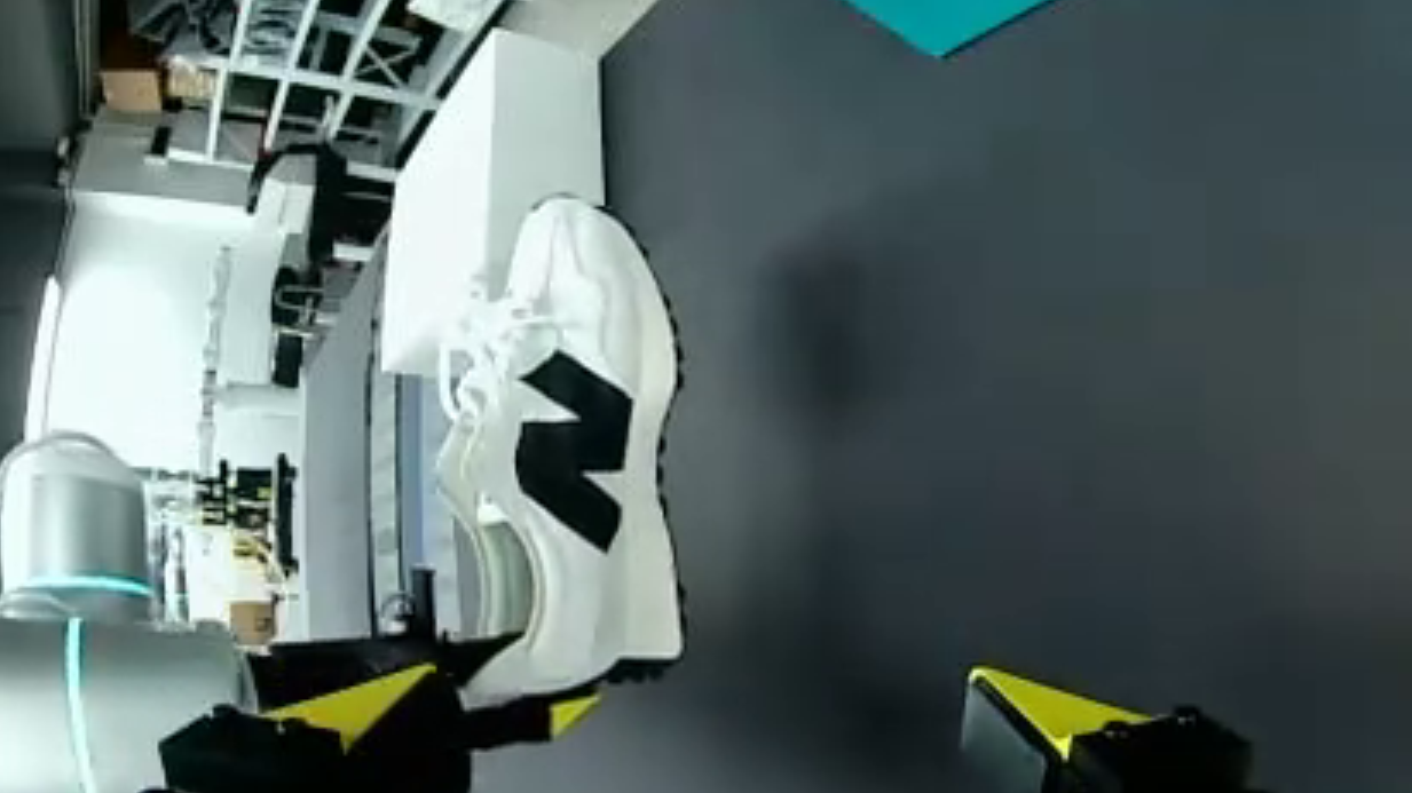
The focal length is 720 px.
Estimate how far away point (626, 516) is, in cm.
38.4
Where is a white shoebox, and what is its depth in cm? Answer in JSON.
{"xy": [513, 139], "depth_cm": 68.1}
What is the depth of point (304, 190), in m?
3.192
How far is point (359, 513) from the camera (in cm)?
162.6
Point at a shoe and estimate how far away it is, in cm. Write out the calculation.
Position in the image: (561, 382)
Opposite edges: (454, 454), (656, 449)
Size in the image = √((656 - 454)² + (454 - 449)²) = 202 px
Real size ≈ 11.1 cm
Depth = focal length × real size / size in the image = 720 × 11.1 / 202 = 39.6 cm
